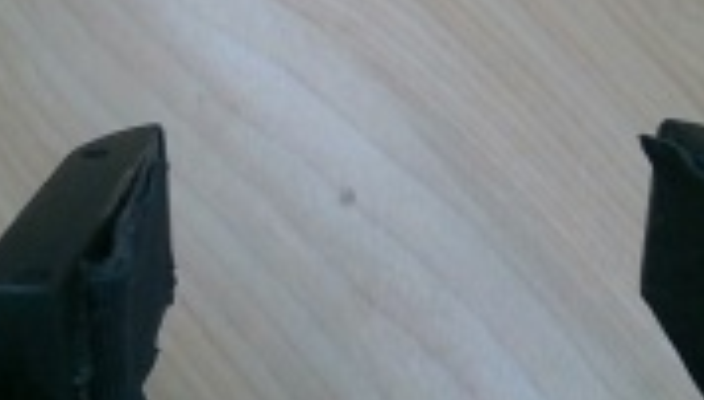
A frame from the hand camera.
> Depth-wise, which is further back, the surface at x=662, y=81 or the surface at x=9, y=382?
The surface at x=662, y=81.
> Can you tell how far the surface at x=21, y=85 is from the camera? Give it in metres.
Around 0.191 meters.
> Estimate how far from the lens the surface at x=73, y=21 is. Give it in metres.
Around 0.200 meters.
> Estimate the camera's range to the surface at x=266, y=247. Give it in metres.
Around 0.191 meters.
> how far the surface at x=9, y=382 from the surface at x=290, y=89
Give it in metres.
Around 0.145 meters.
